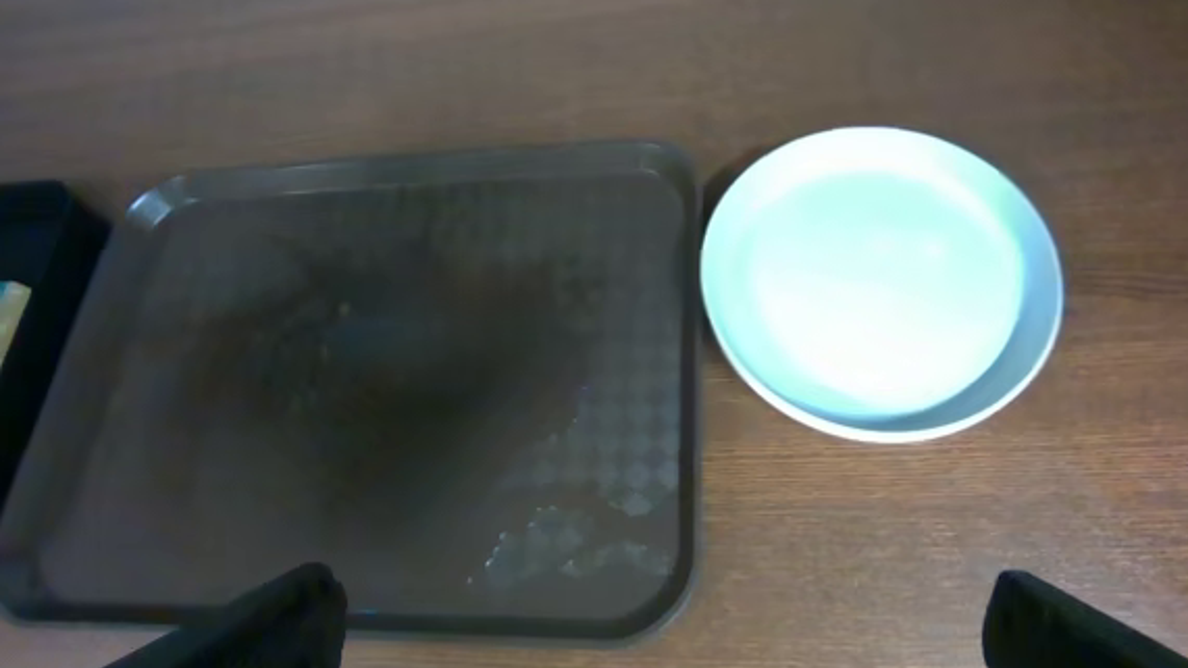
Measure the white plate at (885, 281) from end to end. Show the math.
Actual size: about 18.8 cm
Edge pixels: (702, 284), (1060, 284)
Size in pixels = 1060 - 702 = 358 px
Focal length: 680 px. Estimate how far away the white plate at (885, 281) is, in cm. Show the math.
Depth = focal length * actual size / size in pixels = 680 * 18.8 / 358 = 35.7 cm
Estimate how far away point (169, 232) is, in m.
0.487
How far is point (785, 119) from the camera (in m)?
0.448
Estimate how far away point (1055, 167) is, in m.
0.404
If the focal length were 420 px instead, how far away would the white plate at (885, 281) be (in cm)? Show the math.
Depth = focal length * actual size / size in pixels = 420 * 18.8 / 358 = 22.1 cm
